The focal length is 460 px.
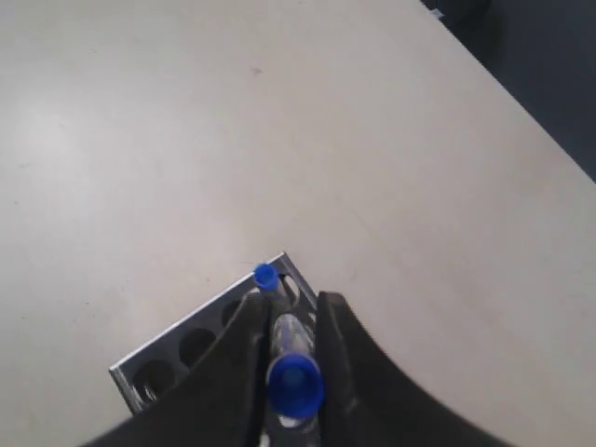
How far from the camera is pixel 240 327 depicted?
95mm

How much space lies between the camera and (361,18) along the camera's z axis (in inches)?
17.63

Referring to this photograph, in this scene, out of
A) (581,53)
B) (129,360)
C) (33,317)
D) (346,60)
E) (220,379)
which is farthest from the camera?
(581,53)

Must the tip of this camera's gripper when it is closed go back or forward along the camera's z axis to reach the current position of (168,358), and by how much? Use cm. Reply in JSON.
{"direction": "forward", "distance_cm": 11.4}

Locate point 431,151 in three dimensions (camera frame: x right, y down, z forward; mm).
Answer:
(117, -46, 398)

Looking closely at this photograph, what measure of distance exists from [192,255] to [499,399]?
9.53 inches

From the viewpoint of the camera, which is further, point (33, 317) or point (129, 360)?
point (33, 317)

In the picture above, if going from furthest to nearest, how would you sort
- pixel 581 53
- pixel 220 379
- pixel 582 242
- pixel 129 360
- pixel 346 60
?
pixel 581 53, pixel 346 60, pixel 582 242, pixel 129 360, pixel 220 379

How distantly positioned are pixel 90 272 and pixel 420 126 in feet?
0.958

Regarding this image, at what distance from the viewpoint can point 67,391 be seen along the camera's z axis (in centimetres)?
29.9

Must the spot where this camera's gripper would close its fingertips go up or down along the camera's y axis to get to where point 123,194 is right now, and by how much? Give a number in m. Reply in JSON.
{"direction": "up", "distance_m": 0.040}

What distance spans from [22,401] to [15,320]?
0.174ft

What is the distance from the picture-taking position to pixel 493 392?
327 mm

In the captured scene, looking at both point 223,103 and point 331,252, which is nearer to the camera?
point 331,252

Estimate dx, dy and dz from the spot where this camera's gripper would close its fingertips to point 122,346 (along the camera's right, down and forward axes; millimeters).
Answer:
(-117, 64, 193)

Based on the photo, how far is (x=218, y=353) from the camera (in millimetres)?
86

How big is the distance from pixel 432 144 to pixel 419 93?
0.053 m

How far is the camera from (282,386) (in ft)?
0.311

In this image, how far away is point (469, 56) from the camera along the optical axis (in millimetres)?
442

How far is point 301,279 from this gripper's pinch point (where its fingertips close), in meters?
0.138

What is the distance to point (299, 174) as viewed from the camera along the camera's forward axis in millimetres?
377

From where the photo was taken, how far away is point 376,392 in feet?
0.243

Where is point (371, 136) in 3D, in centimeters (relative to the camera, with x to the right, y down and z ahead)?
(6.4, -5.9, 39.8)

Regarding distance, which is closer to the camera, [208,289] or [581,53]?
[208,289]

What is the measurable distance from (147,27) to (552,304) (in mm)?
413

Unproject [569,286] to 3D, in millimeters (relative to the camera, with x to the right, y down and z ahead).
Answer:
(214, 64, 363)

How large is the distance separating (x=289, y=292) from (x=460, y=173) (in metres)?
0.212
